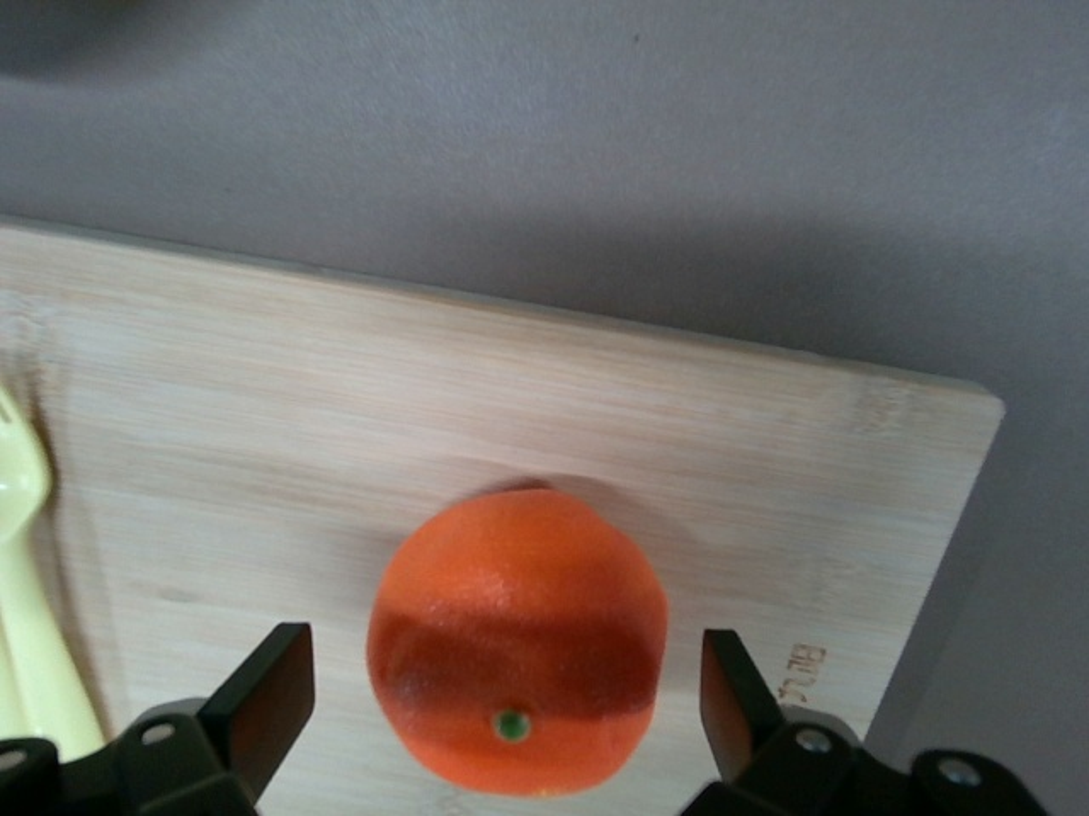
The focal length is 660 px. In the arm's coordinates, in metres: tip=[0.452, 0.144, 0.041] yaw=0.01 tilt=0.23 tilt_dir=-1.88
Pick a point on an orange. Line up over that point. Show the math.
Orange: at (514, 640)
Where the gripper would land: (508, 664)
Error right in the picture ≈ 0.004 m
Error up in the picture ≈ 0.019 m
Picture right, in the arm's axes = (cos(yaw), sin(yaw)) = (cos(0.01), sin(0.01)) = (1.000, 0.010)
Picture up, in the arm's axes = (-sin(yaw), cos(yaw)) = (-0.010, 1.000)
Move = error right · picture right + error up · picture up = 0.004 · (1.000, 0.010) + 0.019 · (-0.010, 1.000) = (0.004, 0.019) m
Goal = tip + move = (0.452, 0.144) + (0.004, 0.019) = (0.456, 0.163) m
Distance to move = √(0.004² + 0.019²) = 0.019 m
Lined up before the move (within 0.02 m)? 0.019 < 0.02, so yes
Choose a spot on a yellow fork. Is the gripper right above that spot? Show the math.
Yellow fork: at (19, 563)
Where the gripper would land: (508, 664)
Error right in the picture ≈ -0.155 m
Error up in the picture ≈ 0.009 m
Picture right, in the arm's axes = (cos(yaw), sin(yaw)) = (cos(0.01), sin(0.01)) = (1.000, 0.010)
Picture up, in the arm's axes = (-sin(yaw), cos(yaw)) = (-0.010, 1.000)
Move = error right · picture right + error up · picture up = -0.155 · (1.000, 0.010) + 0.009 · (-0.010, 1.000) = (-0.155, 0.007) m
Goal = tip + move = (0.452, 0.144) + (-0.155, 0.007) = (0.297, 0.151) m
Distance to move = √((-0.155)² + 0.007²) = 0.155 m
Lined up (within 0.02 m)? 0.155 ≥ 0.02, so no
